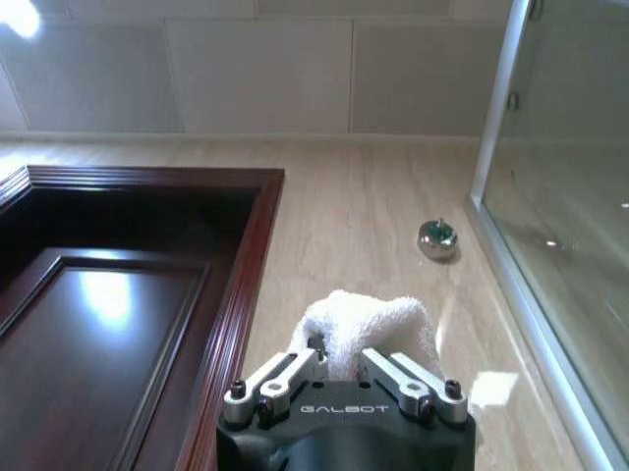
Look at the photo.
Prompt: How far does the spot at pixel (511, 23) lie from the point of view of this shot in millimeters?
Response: 708 millimeters

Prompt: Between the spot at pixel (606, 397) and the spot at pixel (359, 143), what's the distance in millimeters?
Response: 914 millimeters

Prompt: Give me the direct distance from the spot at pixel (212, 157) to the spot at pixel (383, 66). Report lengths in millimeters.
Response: 662 millimeters

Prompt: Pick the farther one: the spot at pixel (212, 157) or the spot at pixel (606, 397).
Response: the spot at pixel (212, 157)

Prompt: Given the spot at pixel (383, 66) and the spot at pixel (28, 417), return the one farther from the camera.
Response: the spot at pixel (383, 66)

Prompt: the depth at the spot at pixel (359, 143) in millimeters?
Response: 1219 millimeters

